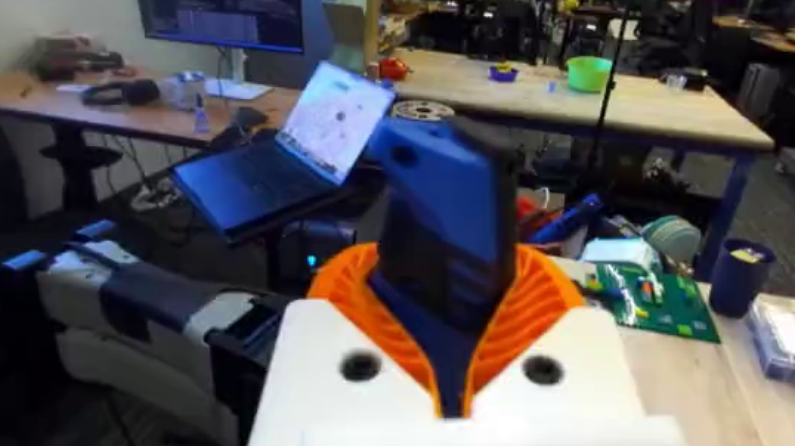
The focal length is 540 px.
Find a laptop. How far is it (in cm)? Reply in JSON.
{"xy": [266, 179], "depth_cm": 108.2}
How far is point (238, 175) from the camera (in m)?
1.09
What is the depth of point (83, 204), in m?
1.82
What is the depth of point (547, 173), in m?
2.88
